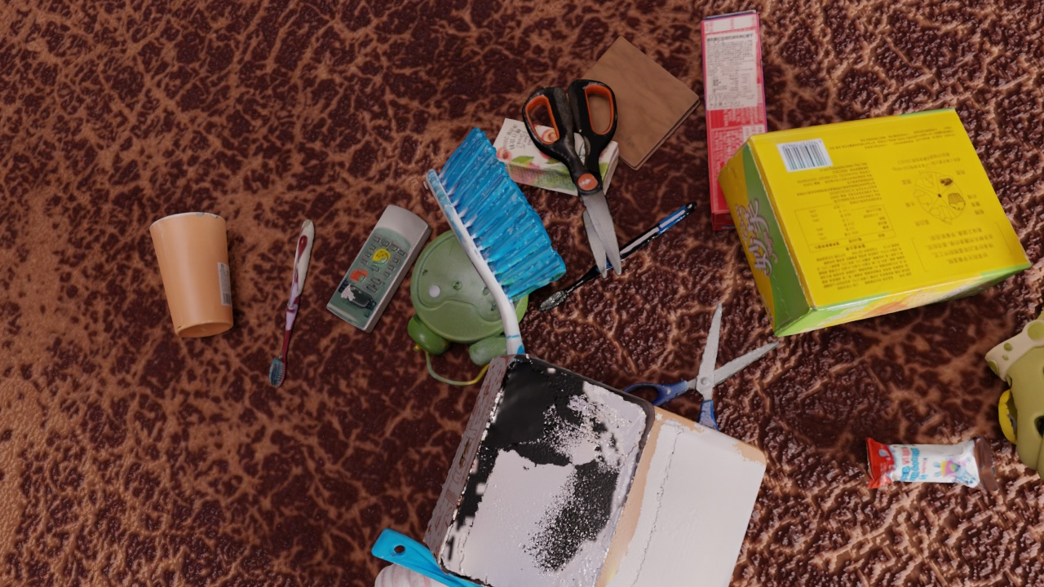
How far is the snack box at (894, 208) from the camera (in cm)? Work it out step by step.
Opposite edges: (740, 242), (991, 186)
True span across the view ≈ 21.8 cm
Span in pixels = √((991 - 740)² + (242 - 186)²) = 257 px
Focal length ≈ 750 px
Distance = focal length × true span / span in pixels = 750 × 21.8 / 257 = 63.6 cm
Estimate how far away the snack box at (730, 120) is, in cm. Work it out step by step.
Opposite edges: (720, 15), (732, 229)
True span across the view ≈ 20.8 cm
Span in pixels = √((732 - 720)² + (229 - 15)²) = 214 px
Distance = focal length × true span / span in pixels = 750 × 20.8 / 214 = 72.9 cm
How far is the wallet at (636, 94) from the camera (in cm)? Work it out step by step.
Opposite edges: (592, 66), (669, 137)
True span across the view ≈ 10.9 cm
Span in pixels = √((669 - 592)² + (137 - 66)²) = 105 px
Distance = focal length × true span / span in pixels = 750 × 10.9 / 105 = 77.9 cm
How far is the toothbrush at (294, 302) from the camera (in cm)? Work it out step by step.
Opposite edges: (310, 220), (273, 387)
True span across the view ≈ 18.5 cm
Span in pixels = √((310 - 273)² + (387 - 220)²) = 171 px
Distance = focal length × true span / span in pixels = 750 × 18.5 / 171 = 81.1 cm
